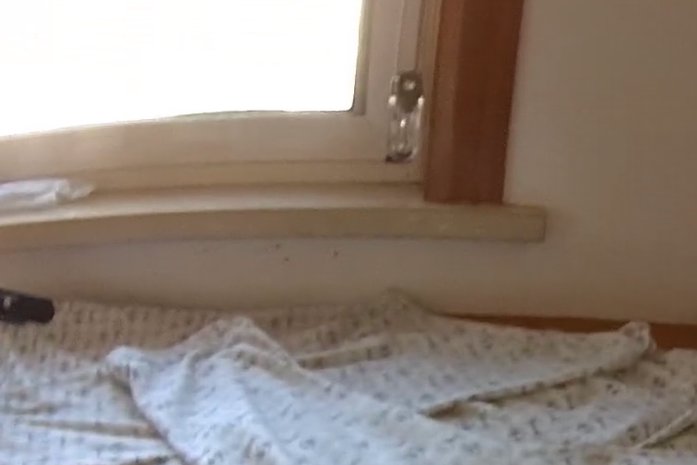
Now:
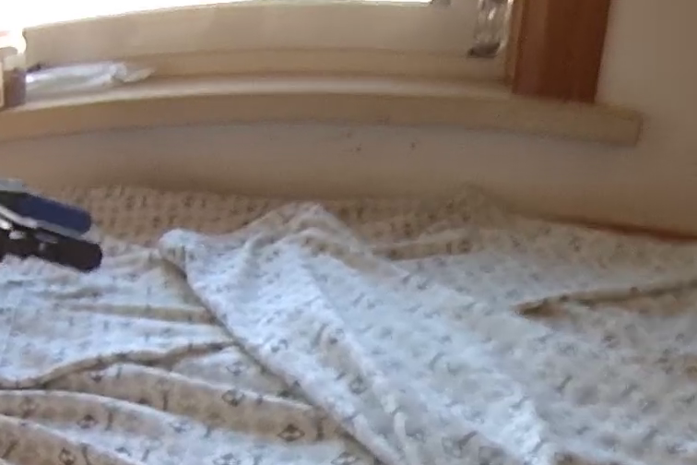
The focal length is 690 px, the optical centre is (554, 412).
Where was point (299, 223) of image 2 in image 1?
[232, 337]
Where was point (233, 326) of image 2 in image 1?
[174, 440]
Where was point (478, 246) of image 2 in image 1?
[396, 351]
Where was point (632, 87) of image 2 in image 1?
[538, 185]
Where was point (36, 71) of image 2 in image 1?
out of view
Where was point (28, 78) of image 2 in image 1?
out of view
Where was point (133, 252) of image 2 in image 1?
[82, 368]
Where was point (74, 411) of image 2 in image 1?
out of view
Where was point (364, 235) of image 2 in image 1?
[292, 346]
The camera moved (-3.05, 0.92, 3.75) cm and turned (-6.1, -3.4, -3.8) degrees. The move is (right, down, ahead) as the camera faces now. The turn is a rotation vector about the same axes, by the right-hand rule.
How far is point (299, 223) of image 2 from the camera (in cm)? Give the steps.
In image 1: (232, 337)
Lens distortion: too large to triangulate
Depth ≈ 45.3 cm
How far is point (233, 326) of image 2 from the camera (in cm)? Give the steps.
In image 1: (174, 440)
Lens distortion: too large to triangulate
Depth ≈ 34.4 cm
